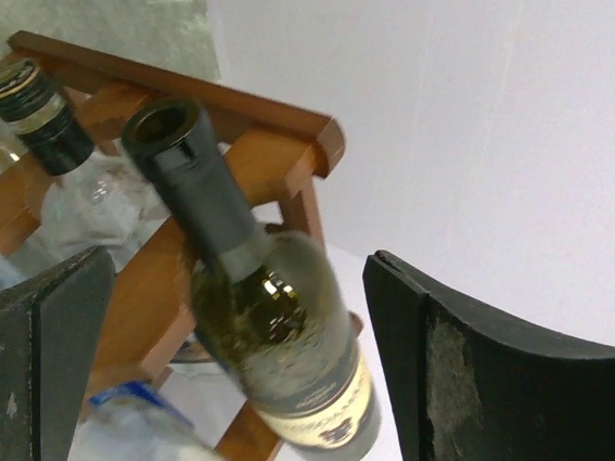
Query: Gripper aimed at the wine rack at (283, 140), within 5 centimeters?
(A) Yes
(B) No
Result: A
Query: How far to go forward till I'm level with the wine rack at (283, 140)?
(A) 8 centimeters
(B) 4 centimeters
(C) 2 centimeters
(D) 17 centimeters
Result: A
Query: Compute the depth of the wine bottle at (274, 328) in camera coordinates.
(A) 20 centimeters
(B) 10 centimeters
(C) 5 centimeters
(D) 40 centimeters
Result: A
Query: Is the wine bottle at (274, 328) further left than the gripper is?
(A) Yes
(B) No
Result: B
